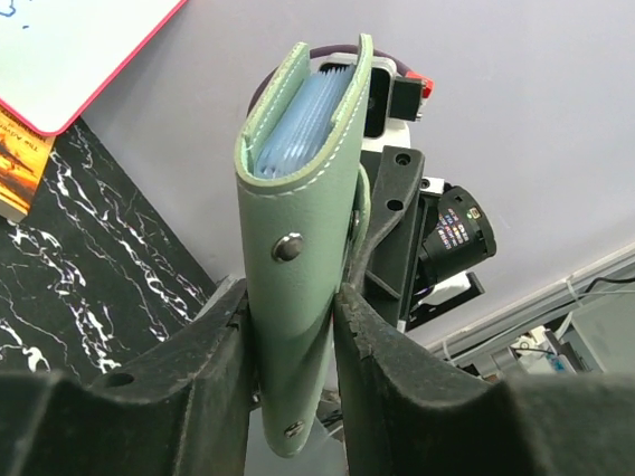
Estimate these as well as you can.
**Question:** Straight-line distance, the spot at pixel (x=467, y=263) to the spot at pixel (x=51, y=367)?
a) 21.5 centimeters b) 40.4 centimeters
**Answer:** b) 40.4 centimeters

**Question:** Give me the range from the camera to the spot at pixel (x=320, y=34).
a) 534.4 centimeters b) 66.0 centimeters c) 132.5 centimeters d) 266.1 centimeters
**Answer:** b) 66.0 centimeters

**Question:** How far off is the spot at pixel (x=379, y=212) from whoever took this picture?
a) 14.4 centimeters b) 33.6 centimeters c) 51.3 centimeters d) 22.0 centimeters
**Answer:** d) 22.0 centimeters

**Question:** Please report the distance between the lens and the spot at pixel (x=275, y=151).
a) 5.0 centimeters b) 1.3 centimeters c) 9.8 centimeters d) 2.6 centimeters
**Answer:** c) 9.8 centimeters

